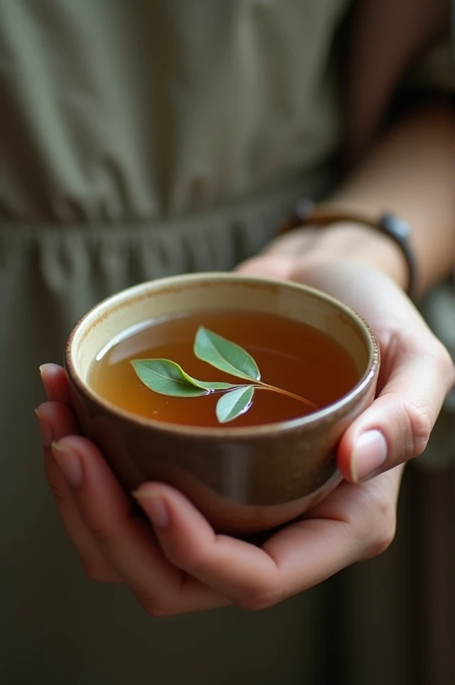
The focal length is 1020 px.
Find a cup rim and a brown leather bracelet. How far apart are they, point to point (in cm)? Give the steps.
Cup rim: pixel (223, 430), depth ≈ 31.5 cm
Brown leather bracelet: pixel (344, 216), depth ≈ 51.2 cm
Offset in the image plane ≈ 10.8 cm
Depth offset = 51.2 − 31.5 = 19.7 cm
Distance = √(offset in the image plane² + depth offset²) = √(10.8² + 19.7²) = 22.5 cm
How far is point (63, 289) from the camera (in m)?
0.486
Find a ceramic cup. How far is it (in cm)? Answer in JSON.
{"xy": [224, 451], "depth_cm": 31.6}
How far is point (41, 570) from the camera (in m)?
0.521
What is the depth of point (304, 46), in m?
0.488
